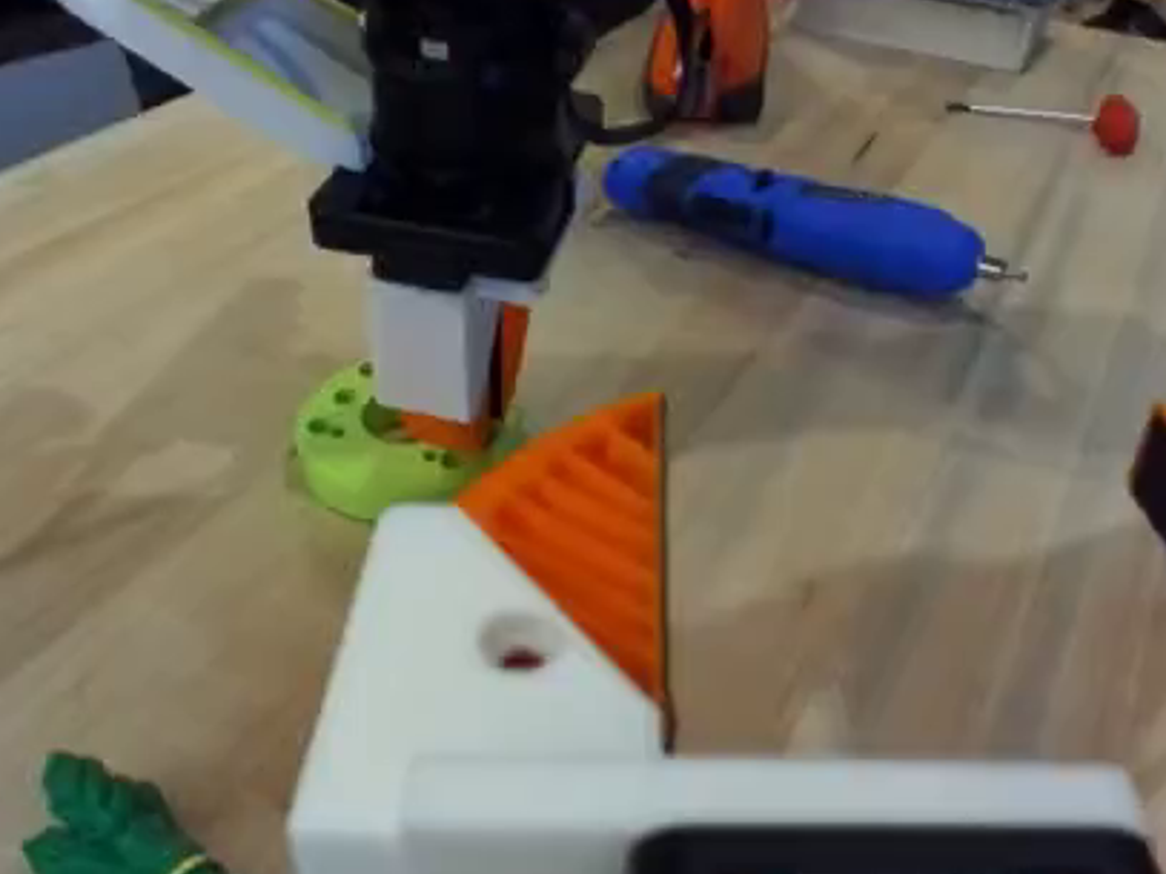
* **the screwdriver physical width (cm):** 4.6
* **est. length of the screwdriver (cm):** 21.6
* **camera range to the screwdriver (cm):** 52.8
